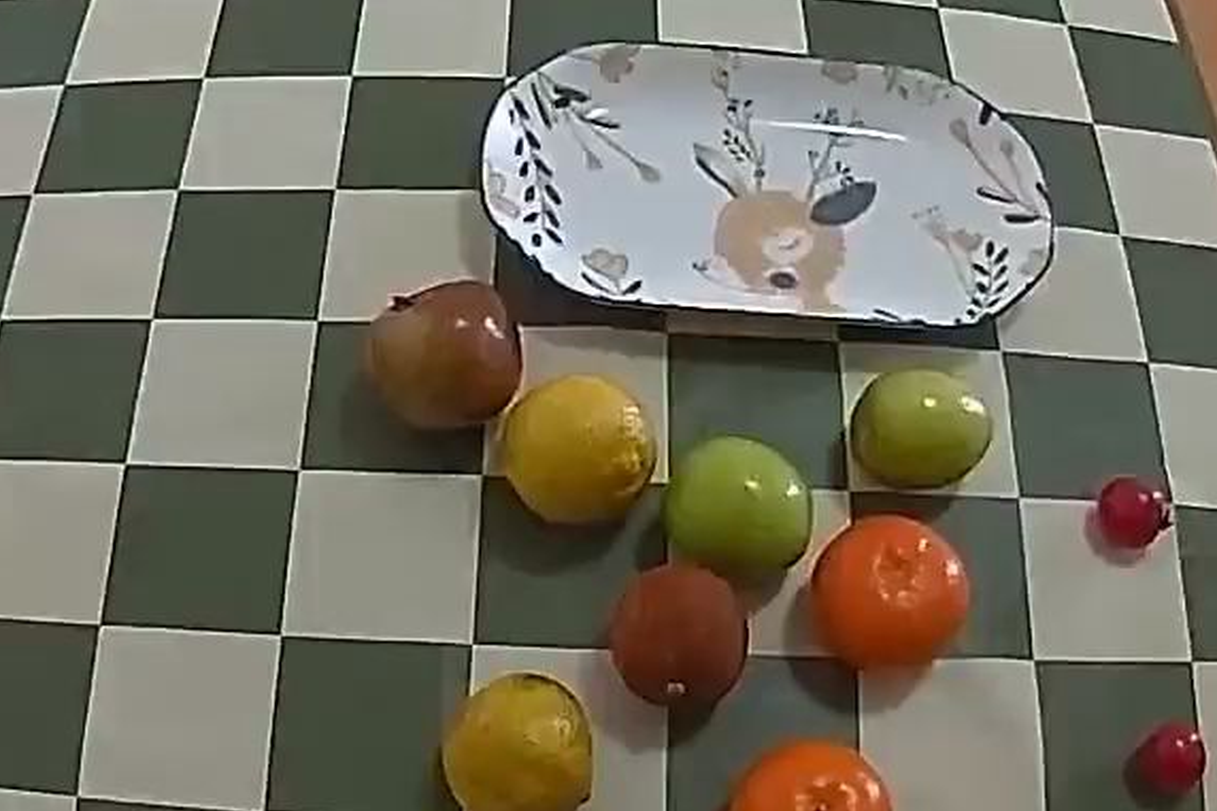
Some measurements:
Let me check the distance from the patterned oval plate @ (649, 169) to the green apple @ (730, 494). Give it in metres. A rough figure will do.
I get 0.19 m.

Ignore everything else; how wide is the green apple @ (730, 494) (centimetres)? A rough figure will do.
Approximately 6 cm.

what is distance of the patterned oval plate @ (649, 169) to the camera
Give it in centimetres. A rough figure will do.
Maybe 61 cm.

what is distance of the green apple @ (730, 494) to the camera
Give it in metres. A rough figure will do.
Around 0.50 m.

